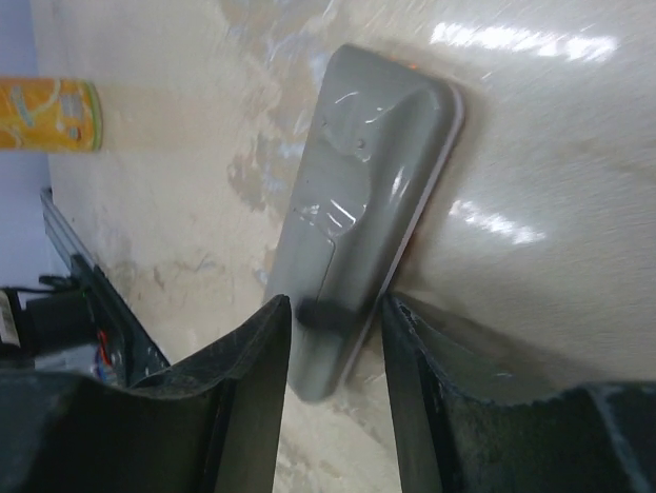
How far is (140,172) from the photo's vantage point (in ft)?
1.065

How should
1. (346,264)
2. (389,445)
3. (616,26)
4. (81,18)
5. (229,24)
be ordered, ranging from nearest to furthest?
1. (616,26)
2. (346,264)
3. (389,445)
4. (229,24)
5. (81,18)

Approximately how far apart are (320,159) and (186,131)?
14.3cm

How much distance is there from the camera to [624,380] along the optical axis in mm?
33

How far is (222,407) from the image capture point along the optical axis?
6.4 centimetres

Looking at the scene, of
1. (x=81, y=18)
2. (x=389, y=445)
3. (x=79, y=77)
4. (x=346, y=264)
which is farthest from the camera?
(x=79, y=77)

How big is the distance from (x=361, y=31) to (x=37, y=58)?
0.577 m

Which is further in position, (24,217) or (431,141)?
(24,217)

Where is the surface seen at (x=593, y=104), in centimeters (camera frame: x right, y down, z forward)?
(6.2, -3.3, 9.4)

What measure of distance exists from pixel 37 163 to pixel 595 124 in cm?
73.4

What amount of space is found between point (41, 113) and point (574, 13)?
0.390 m

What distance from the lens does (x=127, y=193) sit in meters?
0.355

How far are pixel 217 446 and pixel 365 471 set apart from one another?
138 mm

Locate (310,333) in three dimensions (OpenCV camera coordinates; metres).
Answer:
(-0.007, 0.033, 0.160)

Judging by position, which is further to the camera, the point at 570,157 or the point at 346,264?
the point at 346,264

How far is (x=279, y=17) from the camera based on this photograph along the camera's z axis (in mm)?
173

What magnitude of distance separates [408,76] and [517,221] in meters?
0.051

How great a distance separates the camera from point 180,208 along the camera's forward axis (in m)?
0.278

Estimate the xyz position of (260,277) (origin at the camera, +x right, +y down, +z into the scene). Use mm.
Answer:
(-35, 16, 215)

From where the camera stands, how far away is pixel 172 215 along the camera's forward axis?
291mm

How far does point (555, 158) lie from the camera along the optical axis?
10.2 cm

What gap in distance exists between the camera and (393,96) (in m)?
0.119

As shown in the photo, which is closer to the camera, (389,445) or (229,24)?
(389,445)
